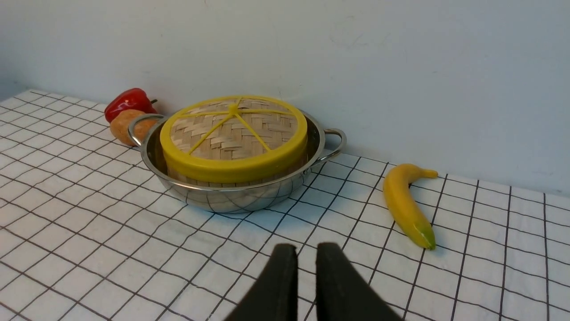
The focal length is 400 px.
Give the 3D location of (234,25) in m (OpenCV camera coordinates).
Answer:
(-0.069, -0.197, 0.569)

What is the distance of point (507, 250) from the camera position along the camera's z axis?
0.445 m

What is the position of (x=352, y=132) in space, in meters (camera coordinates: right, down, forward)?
(0.101, -0.049, 0.592)

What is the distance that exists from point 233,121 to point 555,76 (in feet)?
1.222

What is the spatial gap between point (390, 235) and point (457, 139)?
0.560ft

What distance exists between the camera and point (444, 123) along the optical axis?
1.732 feet

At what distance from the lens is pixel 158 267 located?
1.408 ft

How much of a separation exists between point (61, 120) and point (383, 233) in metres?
0.589

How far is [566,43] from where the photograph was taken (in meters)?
0.419

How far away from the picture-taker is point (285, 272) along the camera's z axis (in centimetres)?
9.8

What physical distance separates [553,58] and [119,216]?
20.74 inches

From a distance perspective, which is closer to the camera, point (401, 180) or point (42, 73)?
point (401, 180)

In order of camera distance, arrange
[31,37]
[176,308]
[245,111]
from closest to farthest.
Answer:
[176,308] < [245,111] < [31,37]

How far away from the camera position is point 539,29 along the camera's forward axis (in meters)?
0.421

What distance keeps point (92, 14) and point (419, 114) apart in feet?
1.767

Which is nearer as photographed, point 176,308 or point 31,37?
point 176,308

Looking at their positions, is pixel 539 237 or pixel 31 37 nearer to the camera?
pixel 539 237

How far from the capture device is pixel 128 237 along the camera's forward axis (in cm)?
46.8

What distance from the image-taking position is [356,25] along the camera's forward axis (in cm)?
50.2

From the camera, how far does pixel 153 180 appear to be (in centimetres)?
56.0

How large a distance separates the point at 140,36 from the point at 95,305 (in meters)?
0.430

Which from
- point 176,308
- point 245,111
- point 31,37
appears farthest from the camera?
point 31,37

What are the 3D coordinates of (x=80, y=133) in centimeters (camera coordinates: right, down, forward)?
(-34.0, -5.4, 67.7)
